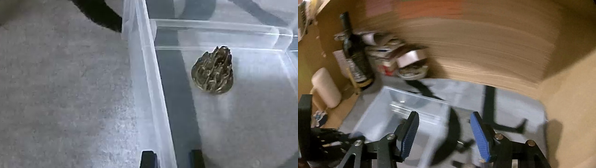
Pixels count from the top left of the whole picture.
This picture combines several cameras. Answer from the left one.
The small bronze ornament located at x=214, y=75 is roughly 1.2 inches across.
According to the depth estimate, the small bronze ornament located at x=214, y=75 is 8.0 inches from the camera.
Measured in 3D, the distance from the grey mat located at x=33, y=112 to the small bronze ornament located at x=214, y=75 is 5.1 inches.
